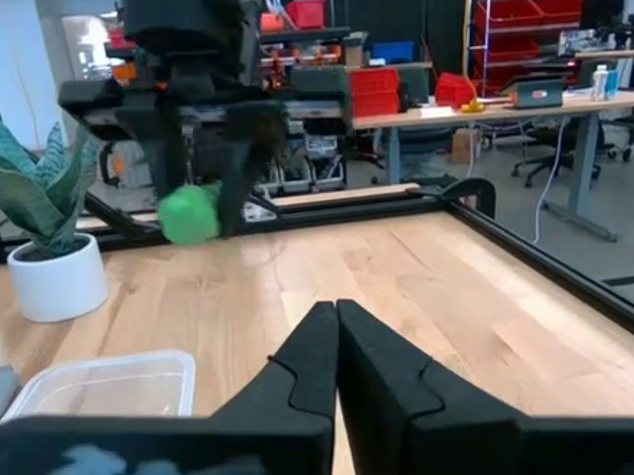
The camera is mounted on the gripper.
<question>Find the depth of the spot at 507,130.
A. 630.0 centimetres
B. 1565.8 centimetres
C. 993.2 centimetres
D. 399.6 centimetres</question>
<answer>D</answer>
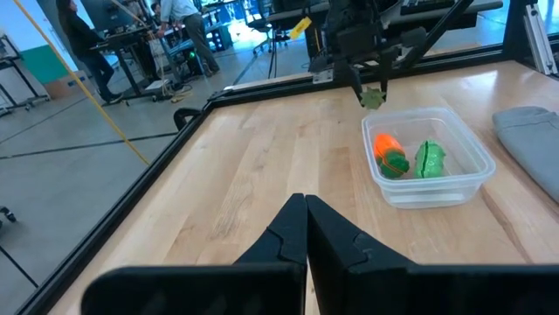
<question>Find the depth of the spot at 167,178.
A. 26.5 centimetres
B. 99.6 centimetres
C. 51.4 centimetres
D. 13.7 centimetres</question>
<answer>C</answer>
